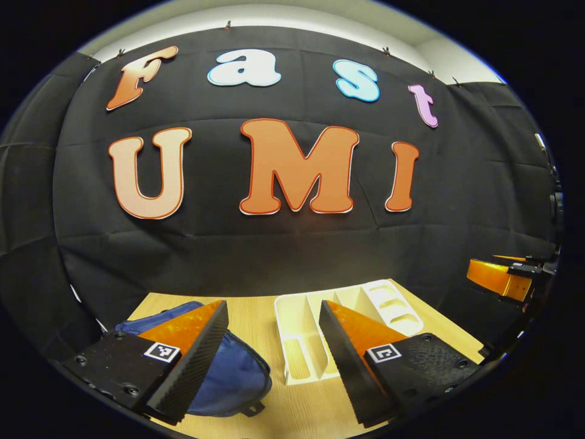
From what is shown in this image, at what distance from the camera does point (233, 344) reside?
0.398 m

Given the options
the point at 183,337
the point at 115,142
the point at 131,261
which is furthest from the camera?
the point at 131,261

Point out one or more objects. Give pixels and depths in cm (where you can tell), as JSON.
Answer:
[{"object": "blue schoolbag", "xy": [232, 375]}, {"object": "wooden table", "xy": [253, 317], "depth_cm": 58.4}]

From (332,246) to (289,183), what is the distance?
30.5cm

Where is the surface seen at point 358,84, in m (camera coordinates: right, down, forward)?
(0.256, -0.554, 0.518)

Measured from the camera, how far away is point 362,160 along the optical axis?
611 millimetres

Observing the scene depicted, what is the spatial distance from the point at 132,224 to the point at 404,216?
1.023m

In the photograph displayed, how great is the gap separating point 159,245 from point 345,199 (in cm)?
66.6

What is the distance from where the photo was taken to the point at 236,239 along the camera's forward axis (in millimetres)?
615

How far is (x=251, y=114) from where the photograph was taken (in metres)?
0.495

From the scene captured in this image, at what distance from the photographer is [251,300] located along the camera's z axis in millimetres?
685

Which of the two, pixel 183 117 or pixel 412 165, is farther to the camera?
pixel 412 165

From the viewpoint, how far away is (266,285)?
70.5 centimetres

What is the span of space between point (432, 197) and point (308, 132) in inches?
24.17

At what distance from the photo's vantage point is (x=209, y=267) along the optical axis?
0.624 metres

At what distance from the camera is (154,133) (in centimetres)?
43.7

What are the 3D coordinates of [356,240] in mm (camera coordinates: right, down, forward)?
(243, 89, 708)
